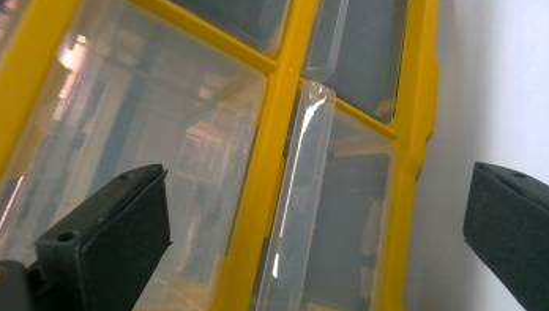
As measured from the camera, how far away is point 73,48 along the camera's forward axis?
4.69 inches

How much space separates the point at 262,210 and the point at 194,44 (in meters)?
0.08

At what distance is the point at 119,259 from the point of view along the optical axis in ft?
0.22

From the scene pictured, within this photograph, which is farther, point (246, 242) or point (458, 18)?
point (458, 18)

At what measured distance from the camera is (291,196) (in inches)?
6.37

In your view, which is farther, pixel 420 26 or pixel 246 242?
pixel 420 26

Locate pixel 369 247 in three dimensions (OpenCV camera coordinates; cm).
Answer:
(5.5, 5.3, 19.7)

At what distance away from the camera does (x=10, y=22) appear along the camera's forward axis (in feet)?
0.37

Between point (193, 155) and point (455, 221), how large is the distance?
0.501ft

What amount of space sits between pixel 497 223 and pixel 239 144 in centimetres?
10.9

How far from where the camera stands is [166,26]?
14.5 cm

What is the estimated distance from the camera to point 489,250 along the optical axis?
0.08 metres

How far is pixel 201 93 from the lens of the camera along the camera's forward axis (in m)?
0.15

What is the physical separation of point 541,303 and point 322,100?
124 mm

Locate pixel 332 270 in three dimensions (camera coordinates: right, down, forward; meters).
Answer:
(0.031, 0.061, 0.181)

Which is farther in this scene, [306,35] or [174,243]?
[306,35]

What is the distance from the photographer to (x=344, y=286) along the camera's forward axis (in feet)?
0.60

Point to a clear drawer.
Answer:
(298, 207)
